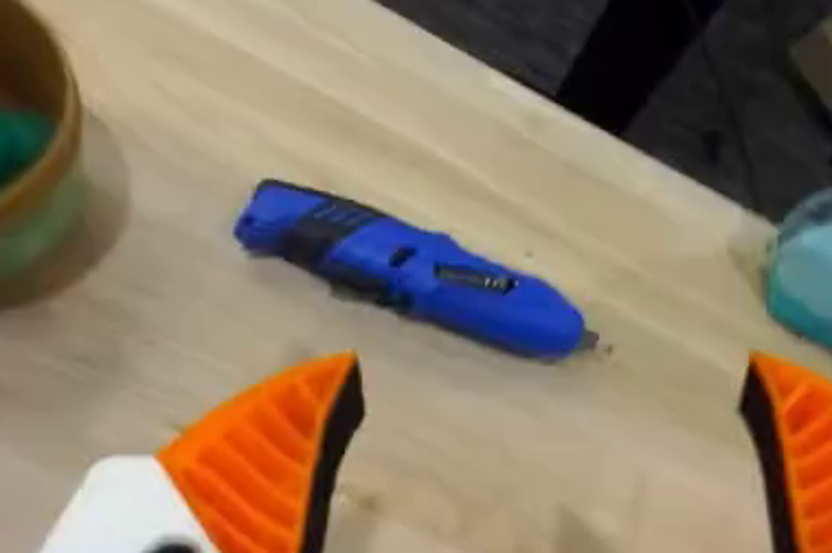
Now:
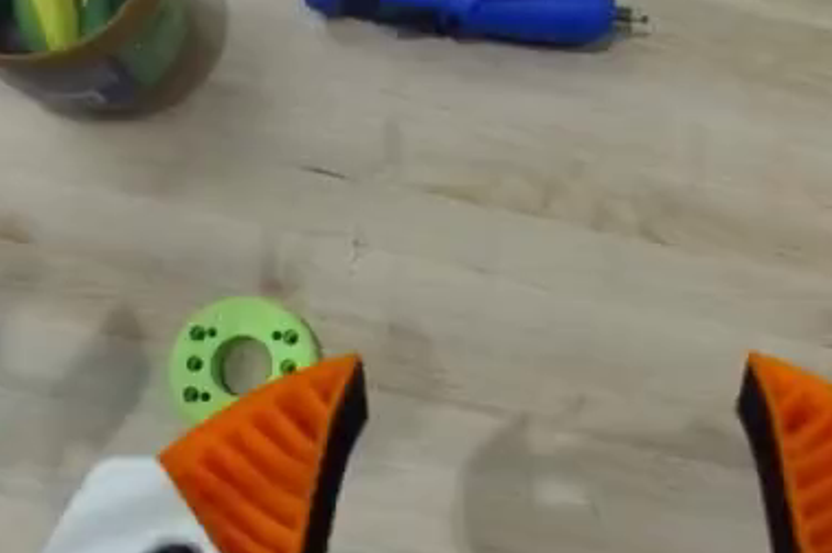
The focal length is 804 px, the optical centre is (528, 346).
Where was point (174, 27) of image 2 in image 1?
[52, 227]
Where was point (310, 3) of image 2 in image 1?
[240, 236]
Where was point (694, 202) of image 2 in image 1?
out of view
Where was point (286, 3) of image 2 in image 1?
[207, 226]
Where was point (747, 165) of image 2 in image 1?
[687, 526]
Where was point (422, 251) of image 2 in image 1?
out of view
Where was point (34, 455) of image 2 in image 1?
out of view
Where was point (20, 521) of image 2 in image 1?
out of view
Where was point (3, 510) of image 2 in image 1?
out of view
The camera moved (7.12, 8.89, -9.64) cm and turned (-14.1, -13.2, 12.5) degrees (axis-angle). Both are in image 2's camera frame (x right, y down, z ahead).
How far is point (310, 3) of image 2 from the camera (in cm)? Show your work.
Same point in image 1: (240, 236)
Lens distortion: small
Without the rotation = (240, 236) rotated by (14.1, 13.2, -12.5) degrees = (387, 84)
Disparity in y = 84 - 3 = 81 px
Pixels from centre = 84 - 346 = -262 px
Depth = (focal length * move down - pixels from centre * move ahead) / disparity = (804 * 8.89 - (-262) * (-9.64)) / 81 = (7147.56 - 2525.68) / 81 = 4621.88 / 81 = 57.1 cm
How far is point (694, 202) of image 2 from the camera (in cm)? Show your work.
Same point in image 1: out of view, so can't triangulate
Estimated depth ~ 59.5 cm
